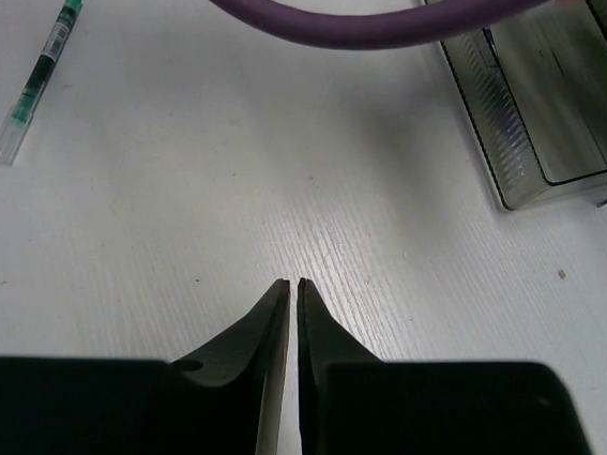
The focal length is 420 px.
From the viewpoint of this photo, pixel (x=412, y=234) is 11.3in away.
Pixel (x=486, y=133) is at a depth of 12.1in.
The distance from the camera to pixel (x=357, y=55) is 13.0in.
